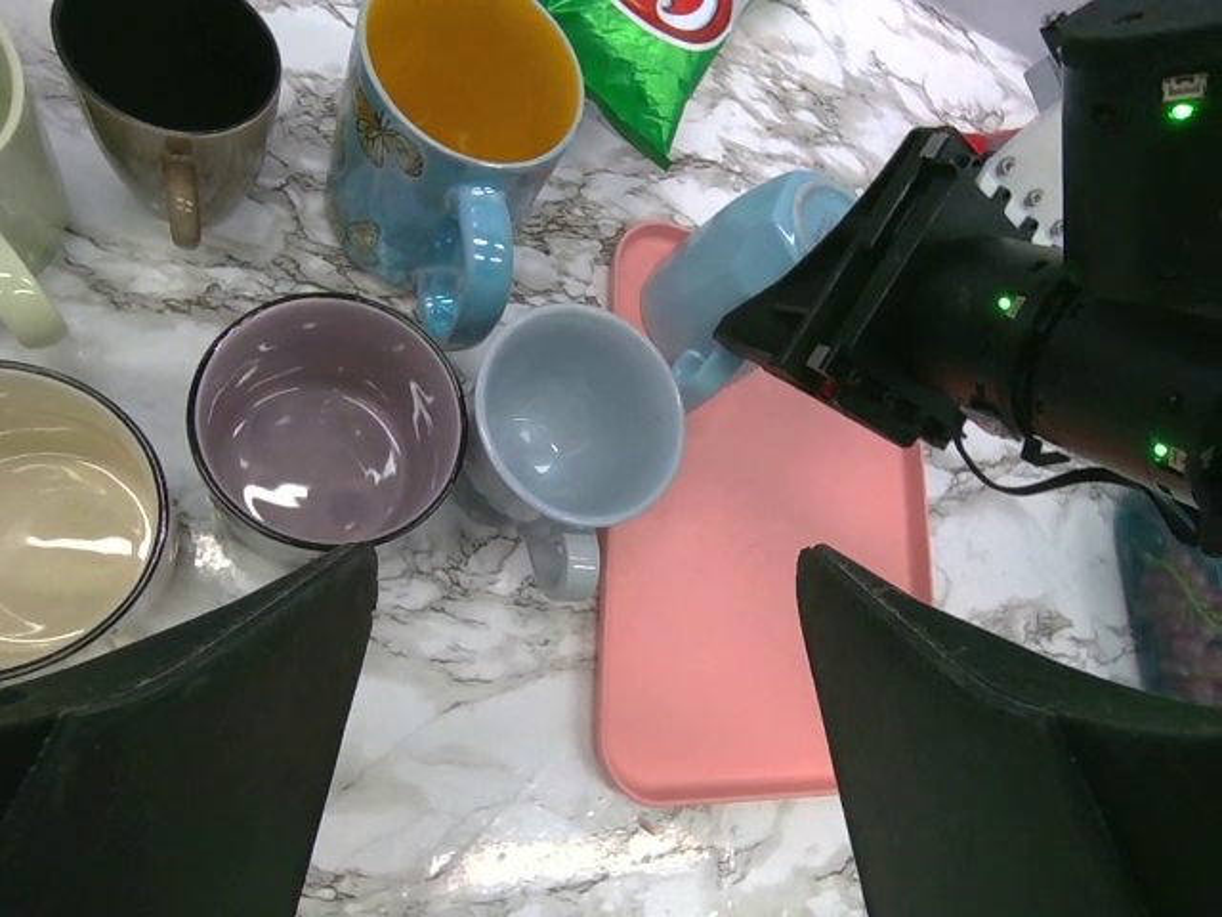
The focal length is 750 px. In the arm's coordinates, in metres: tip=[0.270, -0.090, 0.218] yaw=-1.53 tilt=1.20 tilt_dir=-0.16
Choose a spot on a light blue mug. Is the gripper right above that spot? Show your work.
Light blue mug: pixel (766, 230)
Where the gripper would land: (394, 626)
Gap right in the image ≈ 0.126 m
Gap up in the image ≈ 0.166 m
Image right, in the arm's axes = (cos(yaw), sin(yaw)) = (cos(-1.53), sin(-1.53)) = (0.041, -0.999)
Image up, in the arm's axes = (-sin(yaw), cos(yaw)) = (0.999, 0.041)
Move = gap right * image right + gap up * image up = 0.126 * (0.041, -0.999) + 0.166 * (0.999, 0.041) = (0.171, -0.119) m
Goal = tip + move = (0.270, -0.090) + (0.171, -0.119) = (0.441, -0.209) m
Distance to move = sqrt(0.171^2 + (-0.119)^2) = 0.208 m
Lined up (within 0.02 m)? 0.208 >= 0.02, so no
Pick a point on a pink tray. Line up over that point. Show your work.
Pink tray: pixel (711, 717)
Where the gripper would land: (394, 626)
Gap right in the image ≈ 0.159 m
Gap up in the image ≈ -0.042 m
Image right, in the arm's axes = (cos(yaw), sin(yaw)) = (cos(-1.53), sin(-1.53)) = (0.041, -0.999)
Image up, in the arm's axes = (-sin(yaw), cos(yaw)) = (0.999, 0.041)
Move = gap right * image right + gap up * image up = 0.159 * (0.041, -0.999) + (-0.042) * (0.999, 0.041) = (-0.035, -0.161) m
Goal = tip + move = (0.270, -0.090) + (-0.035, -0.161) = (0.235, -0.251) m
Distance to move = sqrt((-0.035)^2 + (-0.161)^2) = 0.165 m
Already lined up (within 0.02 m)? 0.165 >= 0.02, so no
